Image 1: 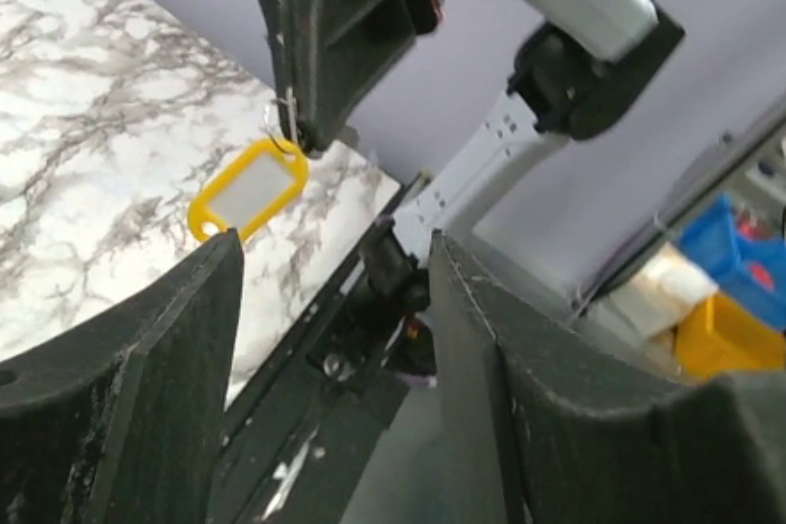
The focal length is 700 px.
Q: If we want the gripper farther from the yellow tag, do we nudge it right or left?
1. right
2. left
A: 1. right
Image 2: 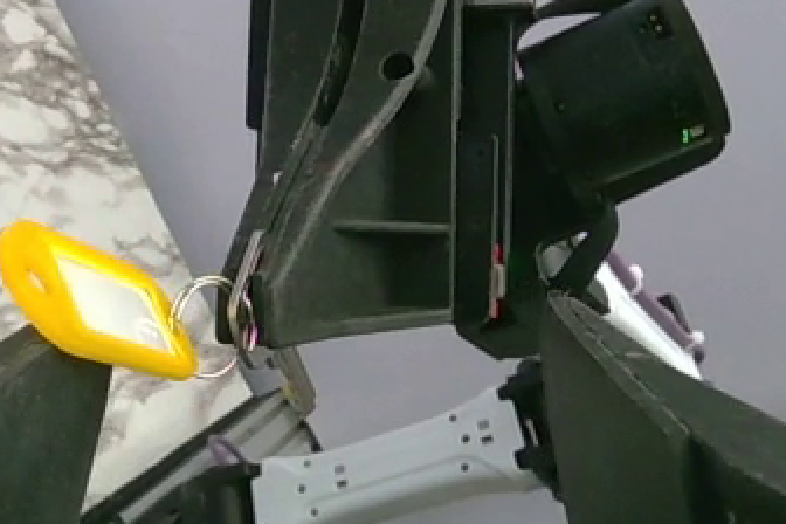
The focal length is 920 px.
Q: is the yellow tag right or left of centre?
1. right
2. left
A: 2. left
